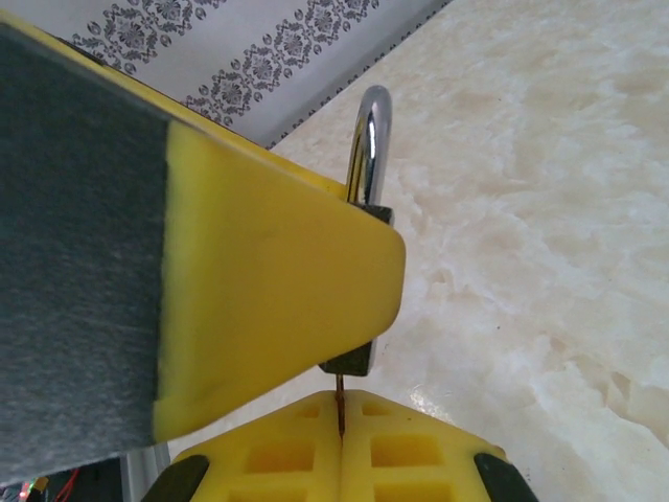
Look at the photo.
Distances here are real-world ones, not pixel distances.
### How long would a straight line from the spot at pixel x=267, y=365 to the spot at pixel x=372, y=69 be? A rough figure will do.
62 centimetres.

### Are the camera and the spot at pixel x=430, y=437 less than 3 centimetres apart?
No.

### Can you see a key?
Yes.

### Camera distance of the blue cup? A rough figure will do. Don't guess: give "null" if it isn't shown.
null

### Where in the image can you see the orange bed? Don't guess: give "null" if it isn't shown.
null

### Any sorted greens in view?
No.

